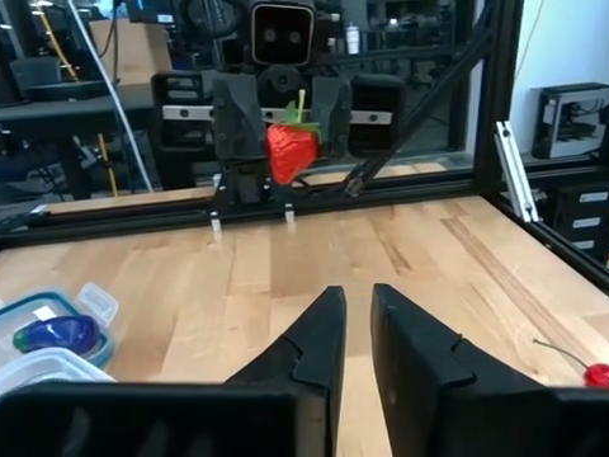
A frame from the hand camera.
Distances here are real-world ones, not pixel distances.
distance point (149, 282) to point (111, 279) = 0.050 m
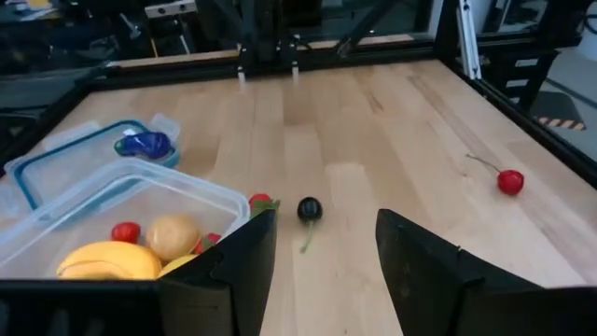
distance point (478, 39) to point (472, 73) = 0.153 m
